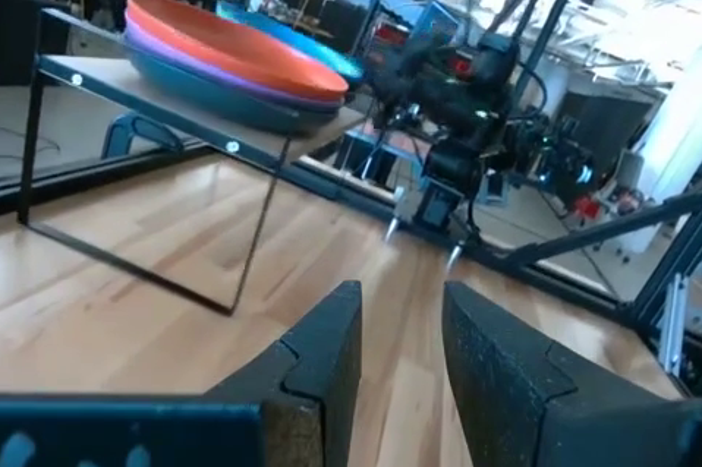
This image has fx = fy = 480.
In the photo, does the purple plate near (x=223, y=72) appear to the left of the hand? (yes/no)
yes

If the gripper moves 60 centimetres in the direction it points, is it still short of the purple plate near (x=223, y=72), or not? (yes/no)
no

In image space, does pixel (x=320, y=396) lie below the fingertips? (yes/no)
yes

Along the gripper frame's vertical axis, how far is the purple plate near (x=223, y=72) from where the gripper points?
4.0 centimetres up

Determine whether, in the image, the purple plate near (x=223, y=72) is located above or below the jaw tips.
above

